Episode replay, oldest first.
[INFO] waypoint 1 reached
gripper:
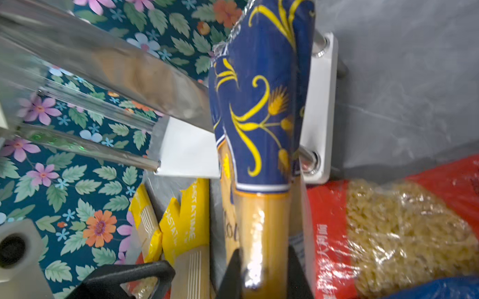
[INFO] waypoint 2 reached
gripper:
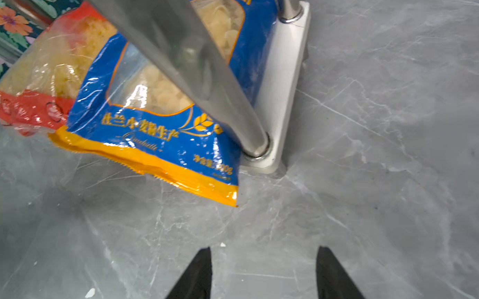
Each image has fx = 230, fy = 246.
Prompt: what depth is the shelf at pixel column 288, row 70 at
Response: 22.9 centimeters

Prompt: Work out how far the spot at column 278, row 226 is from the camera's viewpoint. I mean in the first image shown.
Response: 7.1 centimeters

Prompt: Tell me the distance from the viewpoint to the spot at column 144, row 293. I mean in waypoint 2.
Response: 28.4 centimeters

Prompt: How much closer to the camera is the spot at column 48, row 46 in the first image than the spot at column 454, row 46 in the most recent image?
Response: 10.2 centimeters

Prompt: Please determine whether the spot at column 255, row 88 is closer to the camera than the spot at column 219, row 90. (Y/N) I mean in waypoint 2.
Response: N

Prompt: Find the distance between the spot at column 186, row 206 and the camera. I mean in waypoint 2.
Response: 30.0 centimeters

